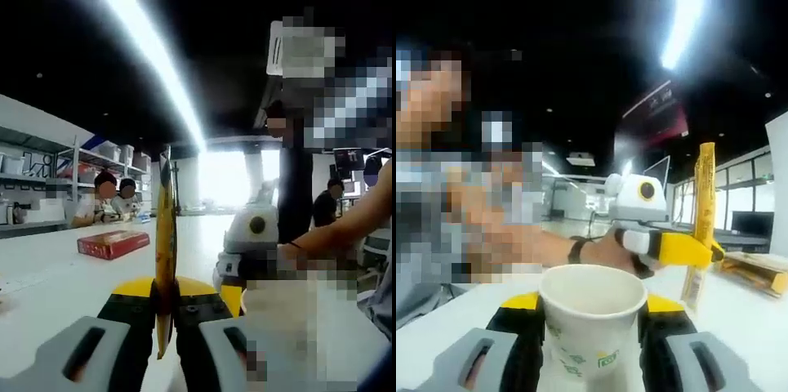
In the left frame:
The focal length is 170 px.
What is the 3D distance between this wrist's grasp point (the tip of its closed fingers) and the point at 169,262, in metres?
0.032

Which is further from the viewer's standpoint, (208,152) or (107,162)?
(208,152)

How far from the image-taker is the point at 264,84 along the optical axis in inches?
98.39

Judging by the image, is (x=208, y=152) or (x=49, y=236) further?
(x=208, y=152)

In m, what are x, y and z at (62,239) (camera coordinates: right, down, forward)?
(-0.623, 0.209, 0.619)

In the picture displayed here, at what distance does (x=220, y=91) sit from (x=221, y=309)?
11.398ft

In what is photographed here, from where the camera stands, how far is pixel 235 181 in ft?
16.467

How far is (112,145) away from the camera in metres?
3.712

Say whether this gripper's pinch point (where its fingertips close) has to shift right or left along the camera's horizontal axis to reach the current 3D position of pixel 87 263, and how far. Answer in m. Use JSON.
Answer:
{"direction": "left", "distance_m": 0.274}

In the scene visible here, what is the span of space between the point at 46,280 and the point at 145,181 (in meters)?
4.657

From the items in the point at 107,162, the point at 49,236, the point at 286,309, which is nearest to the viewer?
the point at 286,309

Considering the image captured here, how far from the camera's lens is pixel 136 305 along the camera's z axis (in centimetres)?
7.1

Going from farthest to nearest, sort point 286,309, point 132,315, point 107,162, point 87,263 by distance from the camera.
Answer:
1. point 107,162
2. point 87,263
3. point 286,309
4. point 132,315

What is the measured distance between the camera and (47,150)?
1.979m

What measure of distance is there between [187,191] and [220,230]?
4328mm

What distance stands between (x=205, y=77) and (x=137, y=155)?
3036mm

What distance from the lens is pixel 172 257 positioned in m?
0.096

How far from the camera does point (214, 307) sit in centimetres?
7.5

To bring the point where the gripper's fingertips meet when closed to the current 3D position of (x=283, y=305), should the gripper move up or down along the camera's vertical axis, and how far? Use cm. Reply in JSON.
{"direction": "down", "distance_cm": 11.3}

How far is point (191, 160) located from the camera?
211.44 inches

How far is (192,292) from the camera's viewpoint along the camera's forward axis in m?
0.088

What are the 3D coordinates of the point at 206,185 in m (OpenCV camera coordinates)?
(0.306, -0.328, 5.166)

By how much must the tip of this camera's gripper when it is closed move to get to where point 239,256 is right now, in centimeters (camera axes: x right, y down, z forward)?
(8.0, 2.9, 9.9)

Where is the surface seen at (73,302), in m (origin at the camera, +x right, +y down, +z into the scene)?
(-0.196, 0.179, 0.193)

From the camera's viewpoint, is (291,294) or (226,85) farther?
(226,85)

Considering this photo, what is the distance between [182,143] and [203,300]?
5574 millimetres

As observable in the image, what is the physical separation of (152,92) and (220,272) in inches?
127.13
